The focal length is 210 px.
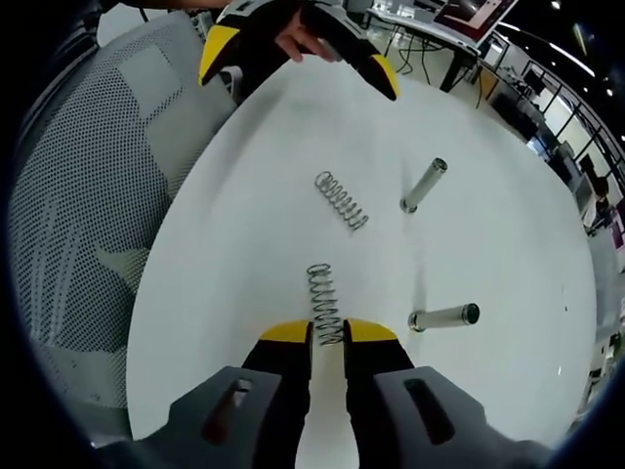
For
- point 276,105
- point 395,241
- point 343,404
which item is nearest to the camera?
point 343,404

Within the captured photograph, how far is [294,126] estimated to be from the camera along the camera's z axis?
205mm

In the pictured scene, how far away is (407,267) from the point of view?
0.147 m

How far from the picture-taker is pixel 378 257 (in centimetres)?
14.8

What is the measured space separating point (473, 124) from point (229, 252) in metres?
0.473

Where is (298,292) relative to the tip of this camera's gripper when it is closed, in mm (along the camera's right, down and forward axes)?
(-19, -22, 5)

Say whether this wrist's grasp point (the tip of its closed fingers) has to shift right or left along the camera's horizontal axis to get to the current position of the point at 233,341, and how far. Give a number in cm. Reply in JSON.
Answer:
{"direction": "left", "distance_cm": 6.0}

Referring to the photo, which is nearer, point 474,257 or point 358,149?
point 474,257

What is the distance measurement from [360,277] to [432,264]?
6.4 centimetres

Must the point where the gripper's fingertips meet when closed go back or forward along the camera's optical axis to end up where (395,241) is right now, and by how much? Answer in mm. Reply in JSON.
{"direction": "forward", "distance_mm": 30}

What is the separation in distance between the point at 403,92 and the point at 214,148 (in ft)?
1.089

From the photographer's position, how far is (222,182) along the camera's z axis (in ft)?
0.534

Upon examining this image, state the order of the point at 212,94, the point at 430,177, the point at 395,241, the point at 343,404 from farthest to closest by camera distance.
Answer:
the point at 212,94 > the point at 395,241 > the point at 430,177 > the point at 343,404

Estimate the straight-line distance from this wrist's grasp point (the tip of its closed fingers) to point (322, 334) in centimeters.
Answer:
0.8

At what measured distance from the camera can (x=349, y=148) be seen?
0.197m

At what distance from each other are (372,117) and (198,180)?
0.705 feet

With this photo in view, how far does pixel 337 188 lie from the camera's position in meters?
0.170

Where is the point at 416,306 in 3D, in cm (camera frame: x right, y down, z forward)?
(7.0, 5.5, 13.3)

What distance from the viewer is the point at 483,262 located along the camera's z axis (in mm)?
156

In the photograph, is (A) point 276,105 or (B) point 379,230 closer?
(B) point 379,230

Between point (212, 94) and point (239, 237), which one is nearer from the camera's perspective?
point (239, 237)

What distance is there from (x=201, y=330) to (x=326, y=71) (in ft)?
1.348

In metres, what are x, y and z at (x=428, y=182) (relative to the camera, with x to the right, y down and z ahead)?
(0.079, -0.036, 0.135)

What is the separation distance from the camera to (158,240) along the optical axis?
0.132 m

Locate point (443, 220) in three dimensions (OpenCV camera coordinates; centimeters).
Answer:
(11.6, -1.0, 17.1)

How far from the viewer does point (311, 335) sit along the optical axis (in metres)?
0.100

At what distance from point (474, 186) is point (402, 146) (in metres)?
0.106
